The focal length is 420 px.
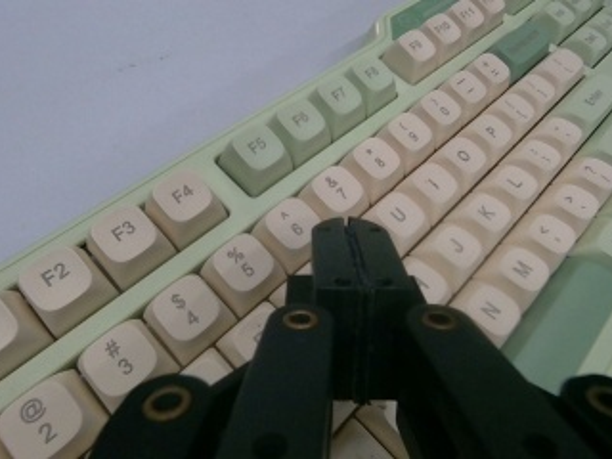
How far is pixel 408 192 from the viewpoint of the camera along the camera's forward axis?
13.7 centimetres

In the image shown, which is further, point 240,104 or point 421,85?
point 240,104

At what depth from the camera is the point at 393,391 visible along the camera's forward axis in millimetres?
77

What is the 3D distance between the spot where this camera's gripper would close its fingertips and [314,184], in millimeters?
26

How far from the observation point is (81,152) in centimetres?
17.0

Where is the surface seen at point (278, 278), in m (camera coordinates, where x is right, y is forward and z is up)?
(-0.008, 0.116, -0.014)

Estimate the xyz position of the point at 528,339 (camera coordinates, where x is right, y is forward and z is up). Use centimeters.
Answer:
(6.2, 11.5, -3.1)

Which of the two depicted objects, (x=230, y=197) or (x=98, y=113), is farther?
(x=98, y=113)

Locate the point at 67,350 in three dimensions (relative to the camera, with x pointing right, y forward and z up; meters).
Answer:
(-0.059, 0.101, -0.030)

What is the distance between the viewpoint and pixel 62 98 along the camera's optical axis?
185mm

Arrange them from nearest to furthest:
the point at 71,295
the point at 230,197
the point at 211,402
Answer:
the point at 211,402 → the point at 71,295 → the point at 230,197

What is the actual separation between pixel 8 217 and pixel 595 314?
20.0 cm

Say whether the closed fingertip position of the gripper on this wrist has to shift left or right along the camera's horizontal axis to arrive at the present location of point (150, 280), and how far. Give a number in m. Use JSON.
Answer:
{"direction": "left", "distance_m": 0.051}

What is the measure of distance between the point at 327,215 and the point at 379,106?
0.188ft

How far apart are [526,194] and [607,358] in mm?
55

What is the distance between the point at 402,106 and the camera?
16.0cm

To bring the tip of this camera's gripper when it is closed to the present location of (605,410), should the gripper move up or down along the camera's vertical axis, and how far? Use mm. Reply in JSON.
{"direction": "down", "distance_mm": 16}

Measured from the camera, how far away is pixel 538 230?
0.134m

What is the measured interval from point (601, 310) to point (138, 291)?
0.134 m

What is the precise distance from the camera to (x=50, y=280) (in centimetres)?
10.1

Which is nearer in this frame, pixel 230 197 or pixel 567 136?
pixel 230 197

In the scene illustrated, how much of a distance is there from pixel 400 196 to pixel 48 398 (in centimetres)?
10.8

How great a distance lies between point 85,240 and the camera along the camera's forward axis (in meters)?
0.108

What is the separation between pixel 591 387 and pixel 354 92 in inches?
4.63

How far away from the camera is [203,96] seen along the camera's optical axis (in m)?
0.194

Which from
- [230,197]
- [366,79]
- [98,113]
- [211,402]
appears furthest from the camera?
[98,113]

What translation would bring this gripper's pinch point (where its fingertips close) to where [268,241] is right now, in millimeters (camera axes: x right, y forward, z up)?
(-19, 4, 4)
